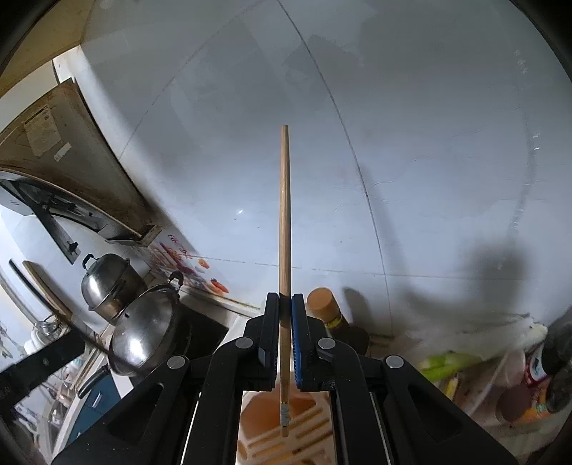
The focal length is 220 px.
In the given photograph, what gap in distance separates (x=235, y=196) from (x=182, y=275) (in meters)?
0.49

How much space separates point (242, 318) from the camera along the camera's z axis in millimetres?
544

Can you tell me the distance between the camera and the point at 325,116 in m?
0.15

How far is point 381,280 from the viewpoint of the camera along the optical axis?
0.816 ft

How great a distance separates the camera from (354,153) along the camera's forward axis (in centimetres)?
16.1

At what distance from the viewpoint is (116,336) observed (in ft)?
1.48

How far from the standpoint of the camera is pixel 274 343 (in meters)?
0.08

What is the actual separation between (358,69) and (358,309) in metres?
0.31

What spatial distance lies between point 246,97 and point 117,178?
36.0 cm

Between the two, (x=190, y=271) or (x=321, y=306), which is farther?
(x=190, y=271)

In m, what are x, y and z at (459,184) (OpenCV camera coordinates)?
(0.136, -0.046, 0.130)

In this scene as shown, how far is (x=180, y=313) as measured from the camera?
0.53 meters

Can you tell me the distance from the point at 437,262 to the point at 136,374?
25.04 inches

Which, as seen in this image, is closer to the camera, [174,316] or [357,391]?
[357,391]

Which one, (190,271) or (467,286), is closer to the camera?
(467,286)

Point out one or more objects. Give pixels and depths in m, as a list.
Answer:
- light wooden chopstick [284, 215]: 0.120 m

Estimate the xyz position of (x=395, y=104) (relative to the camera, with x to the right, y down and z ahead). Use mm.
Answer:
(75, -97, 117)

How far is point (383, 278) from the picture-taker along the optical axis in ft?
0.81
